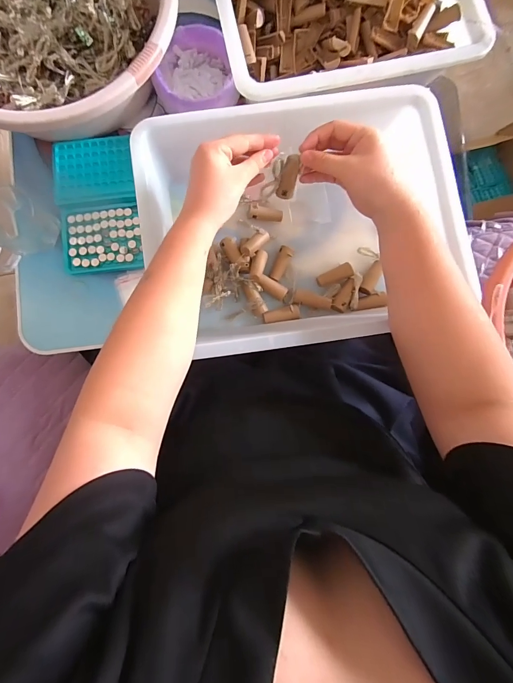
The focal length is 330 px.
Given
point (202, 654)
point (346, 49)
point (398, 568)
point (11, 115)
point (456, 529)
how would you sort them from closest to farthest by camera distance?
1. point (202, 654)
2. point (398, 568)
3. point (456, 529)
4. point (11, 115)
5. point (346, 49)

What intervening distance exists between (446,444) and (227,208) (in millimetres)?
314

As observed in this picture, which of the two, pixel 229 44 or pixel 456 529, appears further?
pixel 229 44

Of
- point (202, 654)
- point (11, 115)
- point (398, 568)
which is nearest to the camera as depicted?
point (202, 654)

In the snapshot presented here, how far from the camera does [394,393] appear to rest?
1.527 feet

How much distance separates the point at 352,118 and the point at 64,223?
1.379 feet

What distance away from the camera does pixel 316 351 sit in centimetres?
45.4

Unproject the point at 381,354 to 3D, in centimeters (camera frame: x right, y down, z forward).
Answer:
(16.3, 0.5, 48.4)

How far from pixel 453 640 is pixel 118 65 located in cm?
59.6

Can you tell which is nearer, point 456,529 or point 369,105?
point 456,529

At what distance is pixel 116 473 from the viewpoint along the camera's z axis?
0.273 meters

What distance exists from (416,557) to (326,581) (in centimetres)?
5.4

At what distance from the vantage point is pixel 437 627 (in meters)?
0.199

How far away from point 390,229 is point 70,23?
0.474m

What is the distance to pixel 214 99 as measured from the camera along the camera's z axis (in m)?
0.384

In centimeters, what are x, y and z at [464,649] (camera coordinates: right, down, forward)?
(9.2, 13.5, 19.4)

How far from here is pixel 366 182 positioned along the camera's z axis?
32.9cm

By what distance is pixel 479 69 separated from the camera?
40.52 inches

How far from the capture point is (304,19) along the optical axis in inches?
15.28

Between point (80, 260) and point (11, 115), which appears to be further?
point (80, 260)

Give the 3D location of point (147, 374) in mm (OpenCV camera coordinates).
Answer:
(-101, 24, 301)

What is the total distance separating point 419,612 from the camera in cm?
20.2

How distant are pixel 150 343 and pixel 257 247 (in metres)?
0.223
